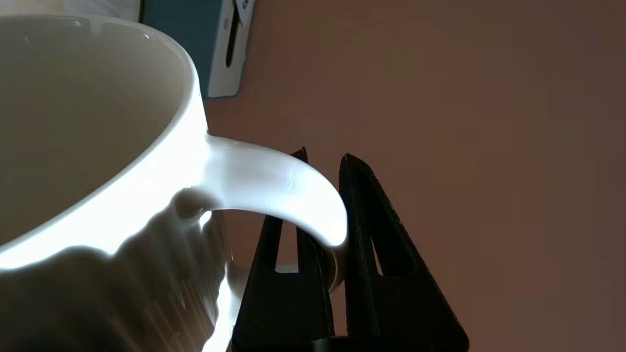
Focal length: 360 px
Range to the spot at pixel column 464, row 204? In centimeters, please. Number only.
47.9
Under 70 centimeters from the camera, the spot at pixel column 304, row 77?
yep
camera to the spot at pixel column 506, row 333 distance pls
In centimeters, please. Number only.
50.5
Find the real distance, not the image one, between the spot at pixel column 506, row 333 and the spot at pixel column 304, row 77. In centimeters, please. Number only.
44.9
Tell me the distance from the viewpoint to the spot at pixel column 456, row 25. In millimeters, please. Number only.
436
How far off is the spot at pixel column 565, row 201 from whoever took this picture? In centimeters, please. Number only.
45.7
